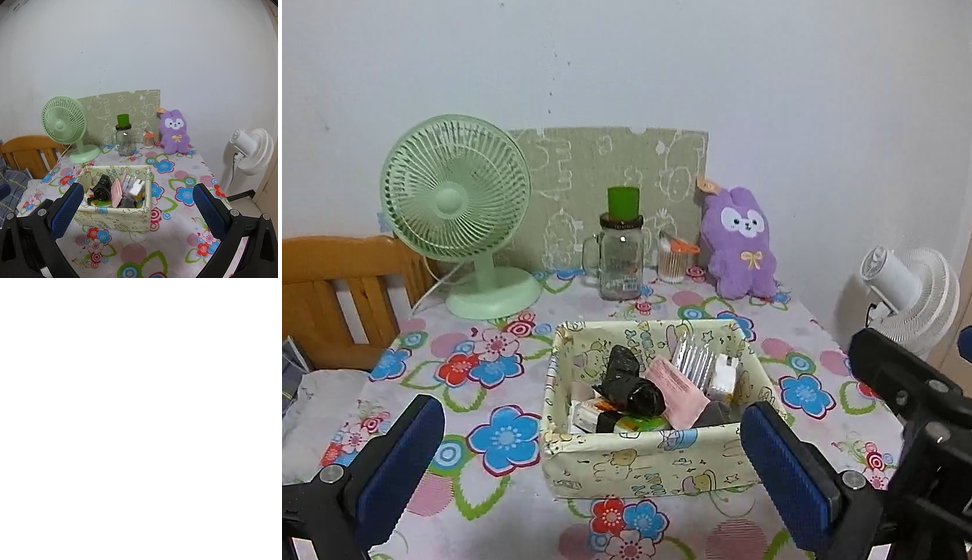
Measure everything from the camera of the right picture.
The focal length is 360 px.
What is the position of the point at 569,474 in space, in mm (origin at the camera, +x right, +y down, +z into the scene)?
(-41, 149, 244)

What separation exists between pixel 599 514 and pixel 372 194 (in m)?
0.713

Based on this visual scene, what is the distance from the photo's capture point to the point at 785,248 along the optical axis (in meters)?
0.777

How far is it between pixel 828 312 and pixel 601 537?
2.839ft

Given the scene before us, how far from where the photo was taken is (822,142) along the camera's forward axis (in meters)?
0.678

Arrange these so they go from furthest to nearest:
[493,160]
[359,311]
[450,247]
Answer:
[359,311], [450,247], [493,160]

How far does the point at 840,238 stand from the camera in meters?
0.787

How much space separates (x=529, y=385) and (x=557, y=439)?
19.8cm

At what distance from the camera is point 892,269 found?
2.104ft

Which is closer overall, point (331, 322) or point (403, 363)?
point (403, 363)

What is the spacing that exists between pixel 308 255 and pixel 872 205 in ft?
4.562

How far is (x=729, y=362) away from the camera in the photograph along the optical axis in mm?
340

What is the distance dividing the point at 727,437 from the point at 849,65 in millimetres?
836

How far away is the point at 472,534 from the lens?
0.229 metres

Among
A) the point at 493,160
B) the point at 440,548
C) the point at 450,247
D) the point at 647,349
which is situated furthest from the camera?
the point at 450,247

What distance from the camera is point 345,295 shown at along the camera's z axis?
65.9 cm

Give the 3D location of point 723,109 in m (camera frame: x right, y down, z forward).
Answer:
(0.196, -0.334, 0.630)

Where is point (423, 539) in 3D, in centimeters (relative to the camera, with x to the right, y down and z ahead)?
(-17.2, 22.7, 21.2)

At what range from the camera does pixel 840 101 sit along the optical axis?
638 mm

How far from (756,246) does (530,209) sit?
1.426 feet

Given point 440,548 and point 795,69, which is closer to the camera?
point 440,548

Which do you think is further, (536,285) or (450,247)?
(536,285)

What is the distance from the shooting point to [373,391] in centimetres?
36.7
